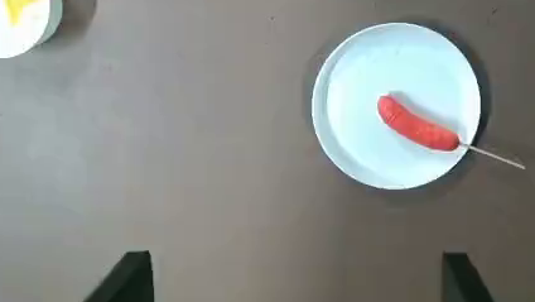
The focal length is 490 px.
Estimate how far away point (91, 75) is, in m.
0.561
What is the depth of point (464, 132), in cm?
54.3
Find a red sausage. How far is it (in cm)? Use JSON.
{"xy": [417, 128], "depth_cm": 52.5}
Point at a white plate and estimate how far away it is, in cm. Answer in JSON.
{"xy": [403, 58], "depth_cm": 54.0}
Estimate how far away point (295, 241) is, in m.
0.573
